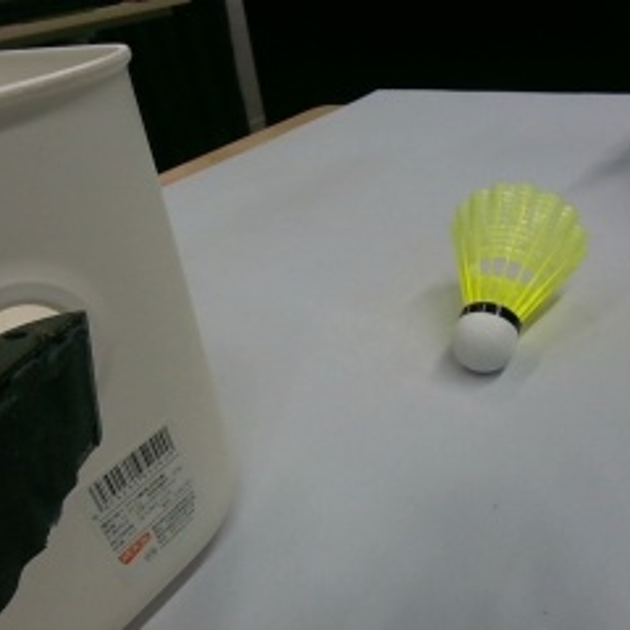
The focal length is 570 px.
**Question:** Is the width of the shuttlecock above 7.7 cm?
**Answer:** No.

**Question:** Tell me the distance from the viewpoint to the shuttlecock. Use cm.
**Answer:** 25.6

